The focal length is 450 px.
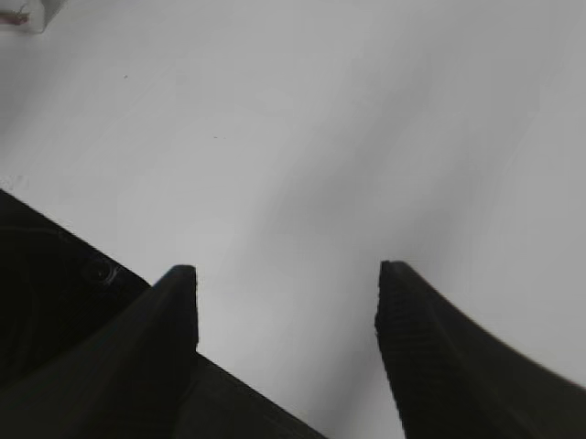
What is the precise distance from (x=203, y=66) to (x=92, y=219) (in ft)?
0.526

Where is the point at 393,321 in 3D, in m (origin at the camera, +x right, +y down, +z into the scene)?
(0.024, 0.028, 0.108)

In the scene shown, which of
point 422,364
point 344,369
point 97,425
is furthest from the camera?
point 344,369

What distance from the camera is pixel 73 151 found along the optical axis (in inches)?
14.82

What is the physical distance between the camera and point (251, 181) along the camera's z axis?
38.6cm

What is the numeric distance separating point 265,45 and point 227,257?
0.626ft

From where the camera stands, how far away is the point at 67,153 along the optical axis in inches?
14.80

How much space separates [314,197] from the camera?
0.389 metres

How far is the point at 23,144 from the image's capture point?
37.3cm

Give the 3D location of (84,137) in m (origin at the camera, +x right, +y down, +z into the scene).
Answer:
(-0.176, -0.055, 0.379)

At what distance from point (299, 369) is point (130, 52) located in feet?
1.004

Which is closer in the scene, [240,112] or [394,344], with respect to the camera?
[394,344]

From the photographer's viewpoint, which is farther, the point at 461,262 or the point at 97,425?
the point at 461,262

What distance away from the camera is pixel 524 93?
16.39 inches

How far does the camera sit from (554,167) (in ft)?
1.346

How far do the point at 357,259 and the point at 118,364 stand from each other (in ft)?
1.062

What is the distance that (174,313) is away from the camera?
97 mm
